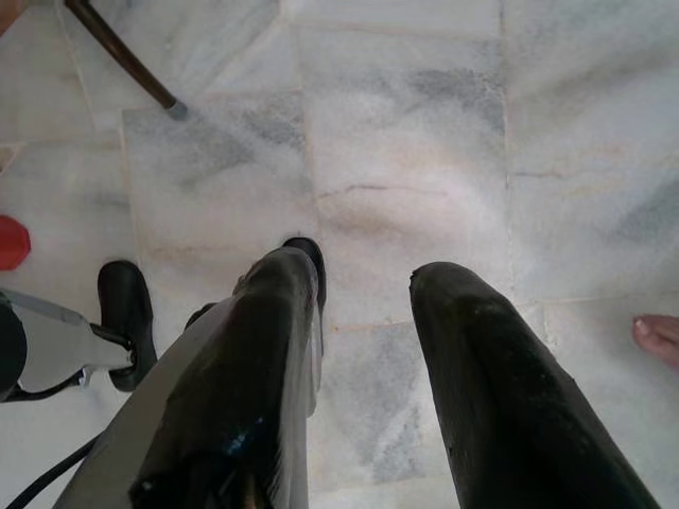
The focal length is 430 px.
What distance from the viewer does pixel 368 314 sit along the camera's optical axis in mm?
646

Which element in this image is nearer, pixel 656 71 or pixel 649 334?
pixel 649 334

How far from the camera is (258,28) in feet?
1.999

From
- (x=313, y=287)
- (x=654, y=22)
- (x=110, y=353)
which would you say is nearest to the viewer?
(x=313, y=287)

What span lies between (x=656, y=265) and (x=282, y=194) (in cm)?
56.7

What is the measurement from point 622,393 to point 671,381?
74mm

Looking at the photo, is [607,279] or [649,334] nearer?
[649,334]

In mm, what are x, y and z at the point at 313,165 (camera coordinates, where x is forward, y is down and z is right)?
(627, -126, -34)

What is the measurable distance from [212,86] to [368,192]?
275 mm

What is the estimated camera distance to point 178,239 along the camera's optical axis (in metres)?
0.641

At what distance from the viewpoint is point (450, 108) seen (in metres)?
0.616

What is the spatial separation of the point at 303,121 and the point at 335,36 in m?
0.128

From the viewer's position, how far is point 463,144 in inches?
24.42

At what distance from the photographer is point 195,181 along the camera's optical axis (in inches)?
24.90

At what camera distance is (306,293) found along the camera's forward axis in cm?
8.6

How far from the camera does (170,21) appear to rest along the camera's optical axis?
0.610 m

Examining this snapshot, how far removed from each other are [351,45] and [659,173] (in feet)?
1.603

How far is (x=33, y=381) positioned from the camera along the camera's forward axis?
359mm

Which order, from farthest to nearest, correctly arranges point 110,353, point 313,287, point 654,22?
point 654,22
point 110,353
point 313,287

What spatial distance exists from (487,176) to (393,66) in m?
0.211

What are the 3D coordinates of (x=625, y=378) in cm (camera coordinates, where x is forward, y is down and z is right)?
(64.7, 19.2, 44.2)

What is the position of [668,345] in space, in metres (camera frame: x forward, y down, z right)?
(0.518, 0.114, 0.407)

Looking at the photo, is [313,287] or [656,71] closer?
[313,287]
